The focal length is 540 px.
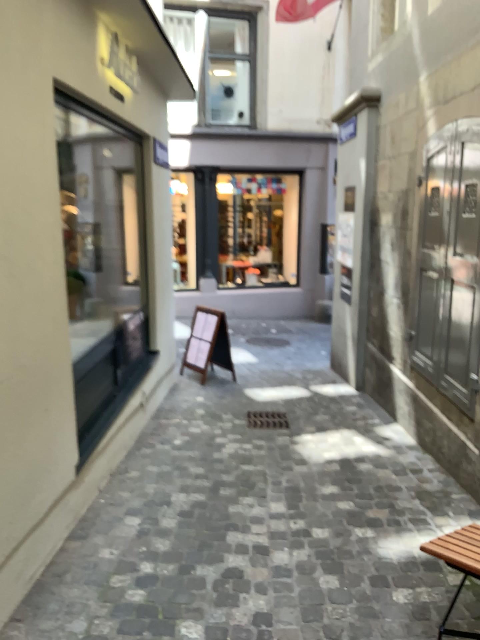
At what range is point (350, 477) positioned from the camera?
344cm

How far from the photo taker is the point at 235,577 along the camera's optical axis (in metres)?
2.40

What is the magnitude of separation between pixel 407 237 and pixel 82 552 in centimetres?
311

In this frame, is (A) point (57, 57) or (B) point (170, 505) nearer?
(A) point (57, 57)

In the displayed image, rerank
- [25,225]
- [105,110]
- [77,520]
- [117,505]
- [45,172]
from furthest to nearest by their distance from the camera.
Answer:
[105,110]
[117,505]
[77,520]
[45,172]
[25,225]

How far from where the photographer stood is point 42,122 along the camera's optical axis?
7.54ft

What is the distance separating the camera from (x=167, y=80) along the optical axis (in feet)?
14.9

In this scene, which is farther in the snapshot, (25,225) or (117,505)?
(117,505)

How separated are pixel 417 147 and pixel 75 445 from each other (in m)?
3.10

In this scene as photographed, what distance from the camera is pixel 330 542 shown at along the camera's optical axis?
269 cm

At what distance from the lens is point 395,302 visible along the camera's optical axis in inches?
176

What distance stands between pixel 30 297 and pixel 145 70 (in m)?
2.68

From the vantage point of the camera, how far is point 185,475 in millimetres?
3479

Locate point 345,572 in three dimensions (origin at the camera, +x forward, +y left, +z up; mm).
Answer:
(2424, -468, -1145)

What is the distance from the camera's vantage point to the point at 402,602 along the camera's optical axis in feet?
7.21

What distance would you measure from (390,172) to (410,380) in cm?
183

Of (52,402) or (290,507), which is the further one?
(290,507)

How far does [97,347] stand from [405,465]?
7.27ft

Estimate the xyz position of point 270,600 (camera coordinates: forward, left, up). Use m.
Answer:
(2.24, -0.12, -1.17)

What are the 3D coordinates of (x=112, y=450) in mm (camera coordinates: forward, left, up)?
(3576, 853, -876)

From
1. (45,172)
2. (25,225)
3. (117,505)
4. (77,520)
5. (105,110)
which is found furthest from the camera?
(105,110)

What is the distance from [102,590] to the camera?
2.27 metres

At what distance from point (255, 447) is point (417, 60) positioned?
312 centimetres
